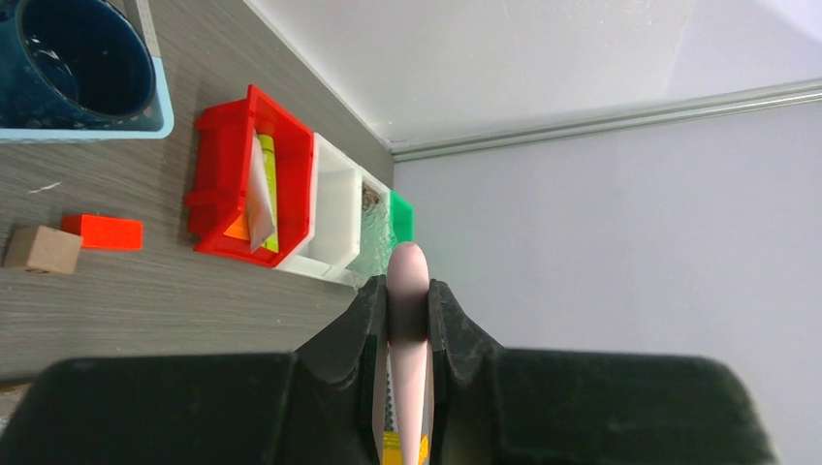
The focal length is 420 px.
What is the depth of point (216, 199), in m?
0.43
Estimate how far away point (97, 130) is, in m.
0.30
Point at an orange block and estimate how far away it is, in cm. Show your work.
Pixel: (107, 232)
Endpoints: (100, 248), (103, 217)
Apparent size = sqrt((103 - 100)**2 + (248 - 217)**2) = 31 px
True size ~ 2.5 cm
Depth = focal length * true size / apparent size = 420 * 2.5 / 31 = 33.9 cm
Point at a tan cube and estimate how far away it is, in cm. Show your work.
Pixel: (44, 247)
Endpoints: (38, 273), (47, 227)
Apparent size = sqrt((47 - 38)**2 + (273 - 227)**2) = 47 px
True size ~ 3.3 cm
Depth = focal length * true size / apparent size = 420 * 3.3 / 47 = 29.5 cm
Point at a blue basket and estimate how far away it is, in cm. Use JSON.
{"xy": [152, 125], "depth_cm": 33.5}
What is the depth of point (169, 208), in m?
0.43
